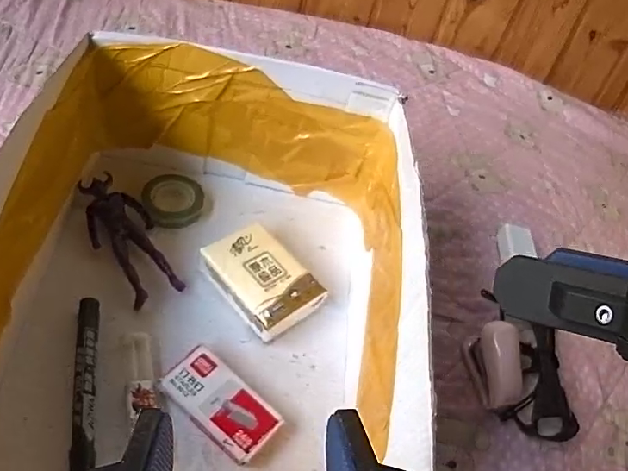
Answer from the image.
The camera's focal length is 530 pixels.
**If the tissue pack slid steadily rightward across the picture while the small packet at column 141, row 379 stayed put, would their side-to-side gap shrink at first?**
No

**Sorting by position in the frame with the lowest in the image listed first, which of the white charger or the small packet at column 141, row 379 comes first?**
The small packet

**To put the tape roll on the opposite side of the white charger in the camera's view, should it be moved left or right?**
Right

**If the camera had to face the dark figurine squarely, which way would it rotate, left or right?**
Left

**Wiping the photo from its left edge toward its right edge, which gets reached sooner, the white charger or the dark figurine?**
The dark figurine

